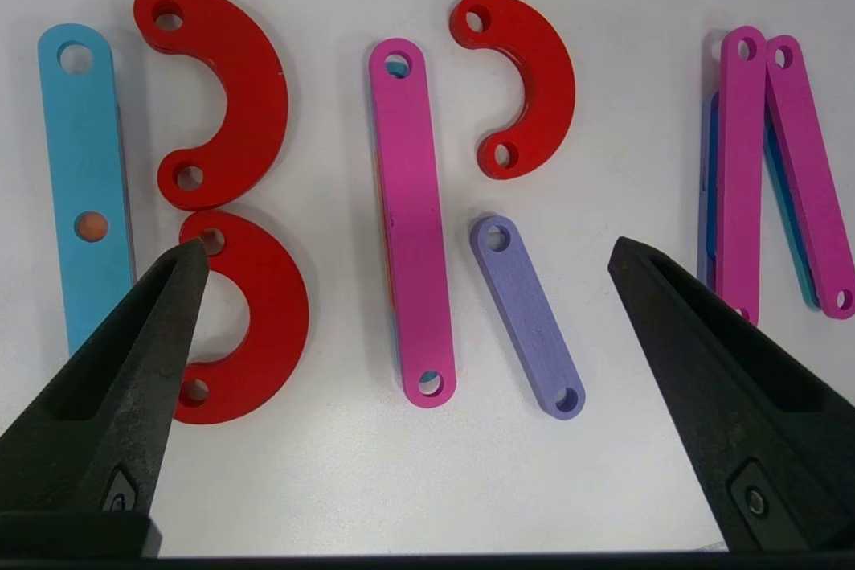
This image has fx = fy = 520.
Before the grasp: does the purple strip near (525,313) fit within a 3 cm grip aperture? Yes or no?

yes

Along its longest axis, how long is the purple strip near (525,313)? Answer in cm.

8.8 cm end to end.

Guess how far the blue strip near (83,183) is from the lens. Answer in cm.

About 15.7 cm from the camera.

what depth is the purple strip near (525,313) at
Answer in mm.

201 mm from the camera.

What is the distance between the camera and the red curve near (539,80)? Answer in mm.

It's about 197 mm away.

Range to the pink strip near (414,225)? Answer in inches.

I'd estimate 7.4 in.

